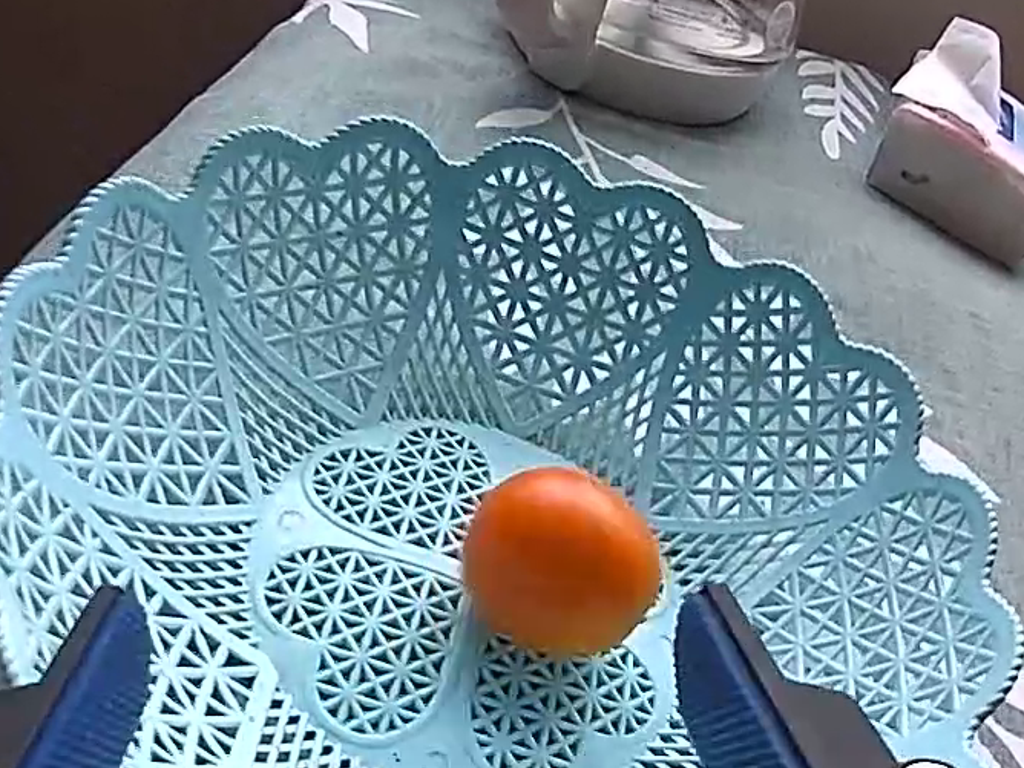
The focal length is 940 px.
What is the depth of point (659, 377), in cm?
25.2
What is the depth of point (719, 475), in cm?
23.8
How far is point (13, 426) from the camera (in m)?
0.154
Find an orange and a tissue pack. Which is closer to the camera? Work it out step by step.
Orange: at (563, 564), depth: about 17.9 cm
Tissue pack: at (963, 157), depth: about 38.5 cm
Depths: 17.9 < 38.5
Closer: orange
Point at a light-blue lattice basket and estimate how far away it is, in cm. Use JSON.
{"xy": [264, 385], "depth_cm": 22.7}
